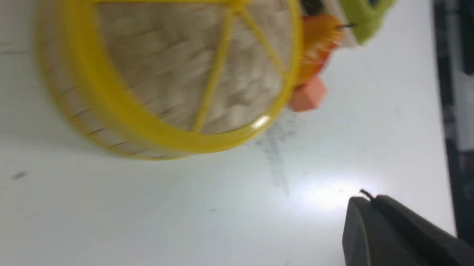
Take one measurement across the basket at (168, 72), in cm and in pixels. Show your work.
Actual size ≈ 21.3 cm
Opposite edges: (44, 79), (294, 79)
Apparent size = 294 − 44 = 250 px
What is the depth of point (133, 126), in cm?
22.5
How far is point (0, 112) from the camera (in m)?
0.238
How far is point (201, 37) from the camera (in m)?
0.245
